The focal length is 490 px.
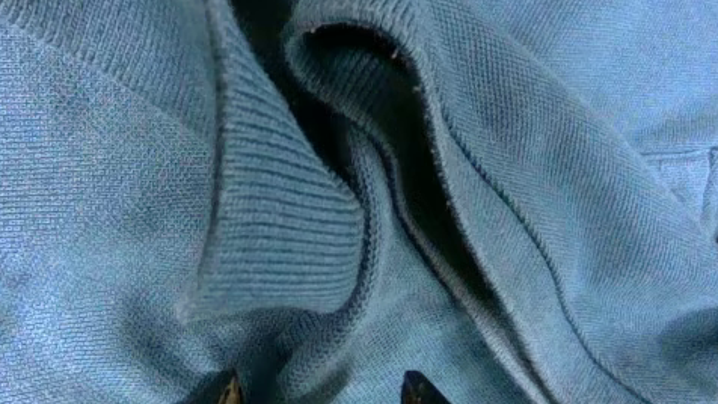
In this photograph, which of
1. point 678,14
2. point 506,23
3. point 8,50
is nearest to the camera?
point 8,50

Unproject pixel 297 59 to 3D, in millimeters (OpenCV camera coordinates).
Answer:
(-11, -26, 90)

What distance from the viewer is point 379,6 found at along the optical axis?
0.261 ft

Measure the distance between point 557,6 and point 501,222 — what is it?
0.06 m

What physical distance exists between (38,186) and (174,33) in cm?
3.8

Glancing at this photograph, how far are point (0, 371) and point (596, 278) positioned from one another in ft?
0.51

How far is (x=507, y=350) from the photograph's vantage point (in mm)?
133

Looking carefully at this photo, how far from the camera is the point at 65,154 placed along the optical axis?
0.286 ft

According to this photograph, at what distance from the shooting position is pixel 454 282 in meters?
0.12

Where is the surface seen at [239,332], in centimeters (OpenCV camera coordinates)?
(-2.7, 2.9, 10.7)

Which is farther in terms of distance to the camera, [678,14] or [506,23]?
[678,14]

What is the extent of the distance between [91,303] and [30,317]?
0.01 meters

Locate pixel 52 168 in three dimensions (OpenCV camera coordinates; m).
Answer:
(-0.057, -0.006, 0.087)

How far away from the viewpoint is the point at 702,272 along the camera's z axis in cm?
15.0

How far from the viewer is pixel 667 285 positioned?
0.15 meters

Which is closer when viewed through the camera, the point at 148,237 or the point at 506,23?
the point at 148,237

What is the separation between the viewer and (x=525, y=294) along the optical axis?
0.425 ft

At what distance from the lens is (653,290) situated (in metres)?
0.15

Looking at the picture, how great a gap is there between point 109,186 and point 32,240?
18mm

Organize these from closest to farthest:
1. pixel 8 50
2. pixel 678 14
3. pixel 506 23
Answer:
1. pixel 8 50
2. pixel 506 23
3. pixel 678 14

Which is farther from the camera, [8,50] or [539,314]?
[539,314]

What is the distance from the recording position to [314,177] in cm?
8.6

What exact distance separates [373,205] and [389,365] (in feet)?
0.16
